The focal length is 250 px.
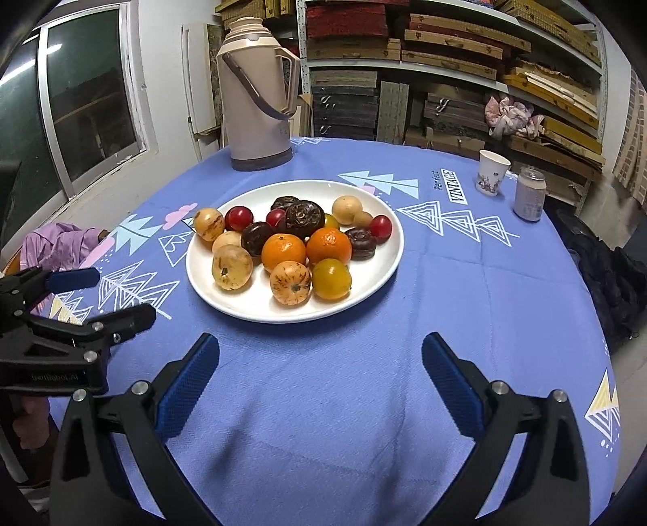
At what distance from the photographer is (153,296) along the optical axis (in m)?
0.261

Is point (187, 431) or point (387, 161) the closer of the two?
point (187, 431)

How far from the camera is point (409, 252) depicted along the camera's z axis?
0.298 meters

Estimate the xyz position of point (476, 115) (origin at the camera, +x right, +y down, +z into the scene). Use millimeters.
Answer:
(844, -810, 955)

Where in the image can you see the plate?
[388, 259]

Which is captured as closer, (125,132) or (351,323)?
(351,323)

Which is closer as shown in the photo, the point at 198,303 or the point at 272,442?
the point at 272,442

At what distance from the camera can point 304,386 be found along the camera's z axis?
186 mm

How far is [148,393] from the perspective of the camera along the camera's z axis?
5.7cm

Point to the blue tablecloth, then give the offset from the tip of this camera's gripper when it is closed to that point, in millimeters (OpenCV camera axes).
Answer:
(452, 186), offset (273, -201, 312)

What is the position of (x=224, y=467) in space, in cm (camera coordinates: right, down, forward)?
(-7.2, 15.2, 13.1)

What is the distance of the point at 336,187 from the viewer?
0.361 meters

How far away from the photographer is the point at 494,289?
245 mm

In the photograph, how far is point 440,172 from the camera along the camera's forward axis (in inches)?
19.53

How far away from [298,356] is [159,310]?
0.175 meters

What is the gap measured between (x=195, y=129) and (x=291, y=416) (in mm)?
1714

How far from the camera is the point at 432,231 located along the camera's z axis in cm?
33.1

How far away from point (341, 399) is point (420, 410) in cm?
6.5

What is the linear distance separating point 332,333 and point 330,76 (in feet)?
4.784
